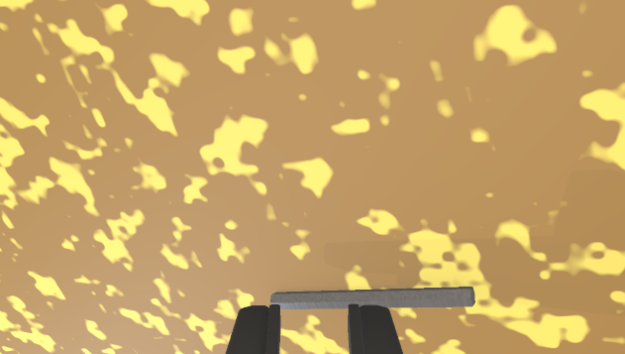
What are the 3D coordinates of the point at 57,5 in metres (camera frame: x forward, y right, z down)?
(0.131, -0.057, -0.038)

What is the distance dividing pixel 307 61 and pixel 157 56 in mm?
35

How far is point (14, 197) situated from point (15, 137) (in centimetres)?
2.4

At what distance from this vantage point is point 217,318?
0.178 meters

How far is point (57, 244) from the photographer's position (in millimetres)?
182

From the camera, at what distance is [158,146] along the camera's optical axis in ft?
0.477

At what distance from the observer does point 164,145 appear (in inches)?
5.69

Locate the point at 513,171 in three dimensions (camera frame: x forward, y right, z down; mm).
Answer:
(118, 40, -1)

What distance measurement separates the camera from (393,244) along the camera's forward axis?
13.9cm

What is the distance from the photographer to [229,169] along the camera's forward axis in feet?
0.466

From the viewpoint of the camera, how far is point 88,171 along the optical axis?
0.159m

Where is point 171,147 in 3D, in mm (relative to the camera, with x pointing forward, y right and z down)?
(144, -34, -7)

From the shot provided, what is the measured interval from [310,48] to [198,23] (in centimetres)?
2.5

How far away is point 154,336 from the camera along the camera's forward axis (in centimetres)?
19.4

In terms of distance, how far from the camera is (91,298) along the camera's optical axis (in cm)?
19.4
